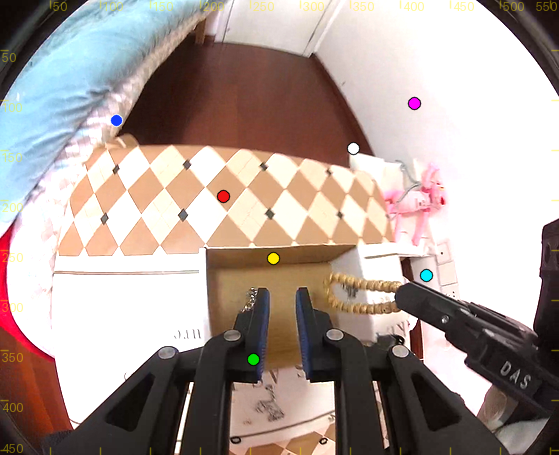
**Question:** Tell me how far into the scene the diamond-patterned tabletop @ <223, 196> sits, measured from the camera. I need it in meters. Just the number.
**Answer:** 0.291

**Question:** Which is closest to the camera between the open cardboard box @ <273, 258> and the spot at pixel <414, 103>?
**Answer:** open cardboard box @ <273, 258>

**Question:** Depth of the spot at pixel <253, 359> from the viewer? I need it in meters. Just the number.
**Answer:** 0.071

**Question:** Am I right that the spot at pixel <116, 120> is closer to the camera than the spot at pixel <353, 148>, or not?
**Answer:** yes

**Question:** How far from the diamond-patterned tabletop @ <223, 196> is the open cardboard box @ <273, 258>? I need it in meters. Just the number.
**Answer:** 0.117

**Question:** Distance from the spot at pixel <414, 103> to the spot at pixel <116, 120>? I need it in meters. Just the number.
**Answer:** 1.135

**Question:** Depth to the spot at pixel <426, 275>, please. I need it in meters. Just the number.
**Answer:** 0.773

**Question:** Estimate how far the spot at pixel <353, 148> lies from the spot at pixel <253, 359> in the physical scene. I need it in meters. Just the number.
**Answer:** 1.326

